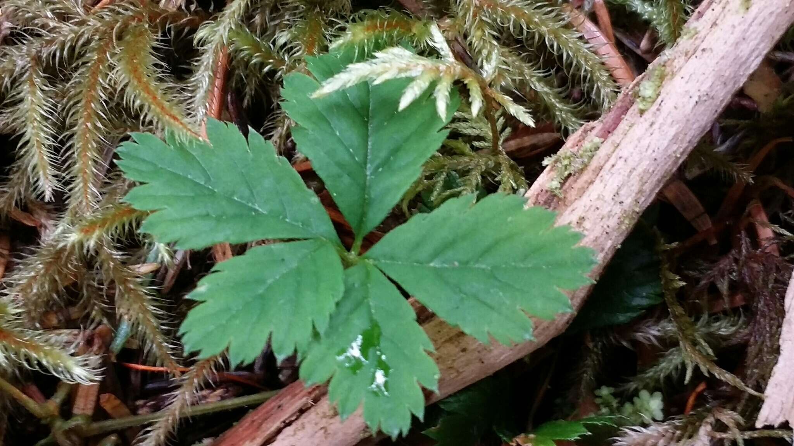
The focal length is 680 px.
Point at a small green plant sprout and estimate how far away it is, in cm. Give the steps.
Location: (332, 276)
Endpoints: (125, 173), (570, 308)
Apparent size = √((570 − 125)² + (308 − 173)²) = 465 px
Real size ≈ 5.6 cm
Depth = focal length × real size ÷ apparent size = 680 × 5.6 ÷ 465 = 8.2 cm
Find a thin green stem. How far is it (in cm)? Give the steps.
Location: (187, 412)
Endpoints: (80, 432), (277, 392)
Apparent size = √((277 − 80)² + (432 − 392)²) = 201 px
Real size ≈ 2.8 cm
Depth = focal length × real size ÷ apparent size = 680 × 2.8 ÷ 201 = 9.5 cm
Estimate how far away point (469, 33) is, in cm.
10.2
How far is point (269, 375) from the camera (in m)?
0.10
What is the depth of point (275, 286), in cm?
8.0
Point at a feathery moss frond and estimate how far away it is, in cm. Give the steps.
Location: (423, 78)
Endpoints: (326, 80), (528, 112)
Apparent size = √((528 − 326)² + (112 − 80)²) = 205 px
Real size ≈ 2.6 cm
Depth = focal length × real size ÷ apparent size = 680 × 2.6 ÷ 205 = 8.6 cm
